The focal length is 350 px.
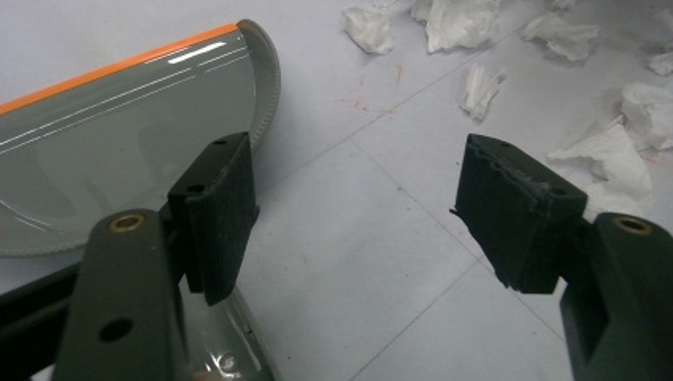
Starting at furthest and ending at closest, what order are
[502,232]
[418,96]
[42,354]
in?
[418,96] > [502,232] > [42,354]

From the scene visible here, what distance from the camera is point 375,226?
16.7cm

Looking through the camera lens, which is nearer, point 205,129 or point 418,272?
point 418,272

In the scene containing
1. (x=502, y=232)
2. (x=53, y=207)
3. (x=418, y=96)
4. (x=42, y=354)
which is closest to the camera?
(x=42, y=354)

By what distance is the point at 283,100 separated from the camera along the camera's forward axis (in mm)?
211

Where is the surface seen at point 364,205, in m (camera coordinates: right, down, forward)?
(0.014, 0.007, 0.173)

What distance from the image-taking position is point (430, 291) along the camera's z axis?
0.150m

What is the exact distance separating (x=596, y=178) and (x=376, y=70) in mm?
138

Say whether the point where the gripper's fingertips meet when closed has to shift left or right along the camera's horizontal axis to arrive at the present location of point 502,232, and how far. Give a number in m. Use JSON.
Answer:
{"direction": "right", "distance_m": 0.037}

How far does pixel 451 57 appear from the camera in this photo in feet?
0.750

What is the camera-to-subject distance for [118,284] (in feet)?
0.195

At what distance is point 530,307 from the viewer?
0.479ft

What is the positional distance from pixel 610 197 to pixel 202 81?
0.779ft

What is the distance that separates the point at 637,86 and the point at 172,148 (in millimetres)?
269

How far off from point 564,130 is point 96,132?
268 mm

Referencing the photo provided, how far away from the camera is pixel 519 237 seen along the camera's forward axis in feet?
0.264

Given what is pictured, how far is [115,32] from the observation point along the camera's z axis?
24.6cm

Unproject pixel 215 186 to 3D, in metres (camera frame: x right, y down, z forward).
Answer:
(-0.028, -0.001, 0.079)

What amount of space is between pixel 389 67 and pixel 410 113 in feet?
0.136

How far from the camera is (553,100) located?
0.678 feet

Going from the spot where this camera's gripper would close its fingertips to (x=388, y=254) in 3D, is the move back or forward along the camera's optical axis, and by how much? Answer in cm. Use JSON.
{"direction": "forward", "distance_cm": 5.2}

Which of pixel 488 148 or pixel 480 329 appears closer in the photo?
pixel 488 148

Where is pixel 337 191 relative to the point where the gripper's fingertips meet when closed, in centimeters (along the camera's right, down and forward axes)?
(-0.4, 0.5, 6.9)

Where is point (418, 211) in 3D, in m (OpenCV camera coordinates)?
(0.040, 0.010, 0.171)

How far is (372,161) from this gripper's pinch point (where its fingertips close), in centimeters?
8.1

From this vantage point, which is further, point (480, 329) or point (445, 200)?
point (445, 200)

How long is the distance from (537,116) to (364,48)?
0.382 ft
